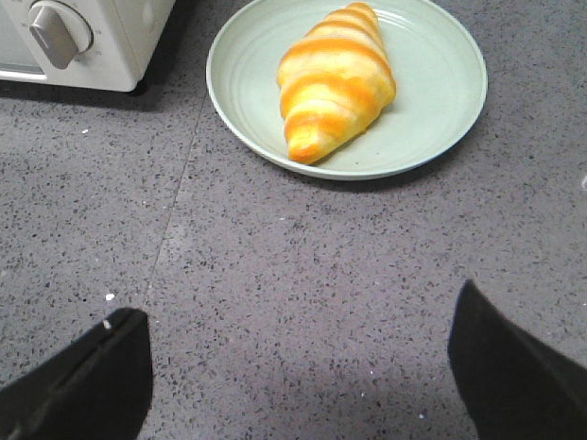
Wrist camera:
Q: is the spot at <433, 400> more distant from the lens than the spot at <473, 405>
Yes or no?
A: Yes.
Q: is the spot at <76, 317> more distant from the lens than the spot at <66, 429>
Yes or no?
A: Yes.
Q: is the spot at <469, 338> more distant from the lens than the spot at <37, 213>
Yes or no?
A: No.
